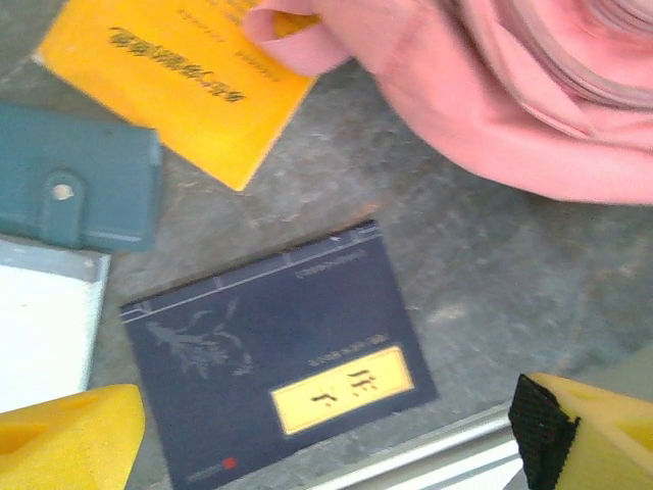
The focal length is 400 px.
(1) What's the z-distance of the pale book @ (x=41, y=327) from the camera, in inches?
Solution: ~9.8 in
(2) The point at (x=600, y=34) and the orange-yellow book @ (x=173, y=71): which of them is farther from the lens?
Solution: The orange-yellow book @ (x=173, y=71)
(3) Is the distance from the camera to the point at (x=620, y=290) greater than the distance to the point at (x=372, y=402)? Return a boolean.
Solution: True
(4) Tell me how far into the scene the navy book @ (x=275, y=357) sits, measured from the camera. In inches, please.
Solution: ~10.7 in
